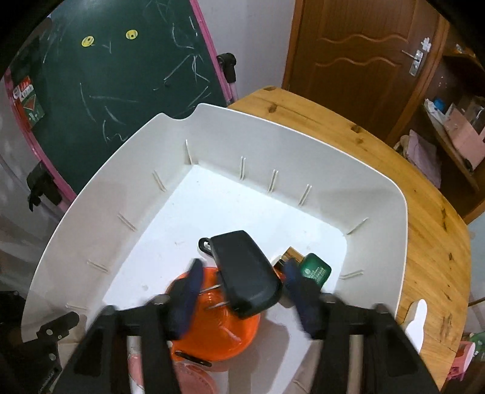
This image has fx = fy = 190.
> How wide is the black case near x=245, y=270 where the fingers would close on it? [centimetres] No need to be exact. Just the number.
3
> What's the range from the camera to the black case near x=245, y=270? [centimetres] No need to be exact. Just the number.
11
